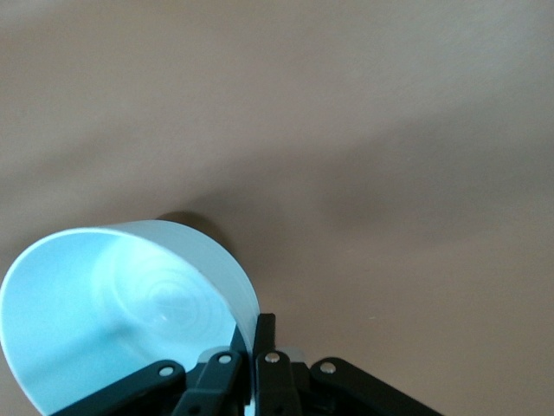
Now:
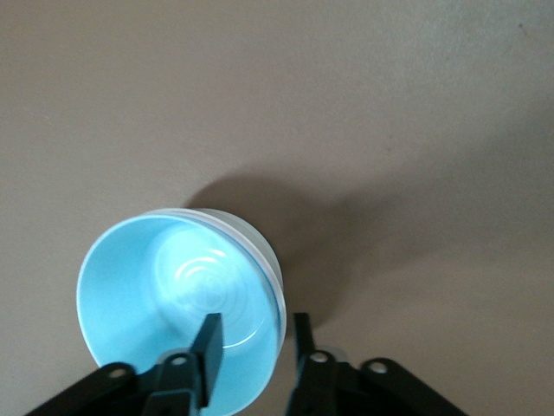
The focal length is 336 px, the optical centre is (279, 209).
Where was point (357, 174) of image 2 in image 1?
[249, 224]
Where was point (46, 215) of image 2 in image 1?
[74, 203]
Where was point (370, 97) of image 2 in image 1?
[261, 188]
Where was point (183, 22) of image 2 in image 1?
[173, 124]
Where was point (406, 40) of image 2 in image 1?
[282, 166]
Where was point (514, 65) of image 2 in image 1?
[329, 192]
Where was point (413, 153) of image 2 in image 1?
[277, 221]
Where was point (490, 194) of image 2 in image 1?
[310, 249]
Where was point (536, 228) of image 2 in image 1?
[329, 270]
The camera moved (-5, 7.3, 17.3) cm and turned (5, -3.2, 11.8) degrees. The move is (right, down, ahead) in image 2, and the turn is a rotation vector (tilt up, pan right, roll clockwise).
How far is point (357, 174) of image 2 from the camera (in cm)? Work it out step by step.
Match in image 1: (249, 224)
Lens distortion: small
Corrected for the turn = (249, 224) rotated by (-5, 3.2, -11.8) degrees = (274, 257)
Disparity in x = 274 - 357 = -83 px
Pixels from centre = 274 - 279 = -5 px
Depth = (focal length * move right - pixels from centre * move ahead) / disparity = (336 * (-5) - (-5) * 17.3) / (-83) = (-1680 - (-86.5)) / (-83) = -1593.5 / (-83) = 19.2 cm
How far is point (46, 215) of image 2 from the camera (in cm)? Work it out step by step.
Match in image 1: (74, 203)
Lens distortion: small
Corrected for the turn = (74, 203) rotated by (-5, 3.2, -11.8) degrees = (103, 271)
Disparity in x = 103 - 46 = 57 px
Pixels from centre = 103 - 279 = -176 px
Depth = (focal length * move right - pixels from centre * move ahead) / disparity = (336 * (-5) - (-176) * 17.3) / 57 = (-1680 - (-3044.8)) / 57 = 1364.8 / 57 = 23.9 cm
